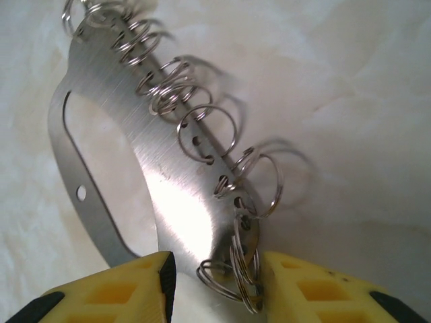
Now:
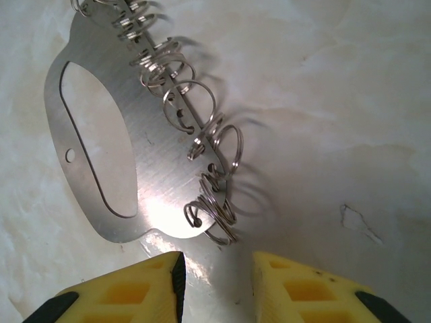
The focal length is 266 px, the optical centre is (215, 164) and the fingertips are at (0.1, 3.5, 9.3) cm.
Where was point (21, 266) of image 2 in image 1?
[19, 286]
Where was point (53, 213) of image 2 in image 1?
[50, 238]
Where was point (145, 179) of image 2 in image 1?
[162, 216]
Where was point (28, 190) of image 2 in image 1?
[27, 210]
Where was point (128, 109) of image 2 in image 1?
[138, 139]
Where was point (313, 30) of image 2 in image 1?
[329, 75]
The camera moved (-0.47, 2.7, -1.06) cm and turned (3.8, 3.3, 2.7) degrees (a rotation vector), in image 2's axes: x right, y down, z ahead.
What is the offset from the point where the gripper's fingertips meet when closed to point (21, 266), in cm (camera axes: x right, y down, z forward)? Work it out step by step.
Match in image 1: (19, 286)
Lens distortion: small
Corrected for the turn = (19, 286) rotated by (-3.8, -3.3, -2.7) degrees = (-6, 325)
Disparity in y = 325 - 266 = 59 px
Pixels from centre = 325 - 164 = 161 px
Depth = (focal length × move down - pixels from centre × move ahead) / disparity = (266 × 2.7 - 161 × (-1.06)) / 59 = (718.2 - (-170.66)) / 59 = 888.86 / 59 = 15.1 cm
Right of the camera ≈ -11.2 cm
Down from the camera ≈ 5.9 cm
From the fingertips = (right, down, depth) - fingertips = (-11.2, 5.9, 15.1) - (0.1, 3.5, 9.3) = (-11.3, 2.4, 5.8) cm
Between the fingers? no
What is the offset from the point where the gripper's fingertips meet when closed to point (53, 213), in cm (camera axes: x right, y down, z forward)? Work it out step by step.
Match in image 1: (50, 238)
Lens distortion: small
Corrected for the turn = (50, 238) rotated by (-3.8, -3.3, -2.7) degrees = (28, 269)
Disparity in y = 269 - 213 = 56 px
Pixels from centre = 269 - 164 = 105 px
Depth = (focal length × move down - pixels from centre × move ahead) / disparity = (266 × 2.7 - 105 × (-1.06)) / 56 = (718.2 - (-111.3)) / 56 = 829.5 / 56 = 14.8 cm
Right of the camera = (x - centre x) × depth / focal length = (53 - 215) × 14.8 / 266 = -9.0 cm
Down from the camera = (y - centre y) × depth / focal length = (213 - 164) × 14.8 / 266 = 2.7 cm
From the fingertips = (right, down, depth) - fingertips = (-9.0, 2.7, 14.8) - (0.1, 3.5, 9.3) = (-9.1, -0.8, 5.5) cm
Between the fingers? no
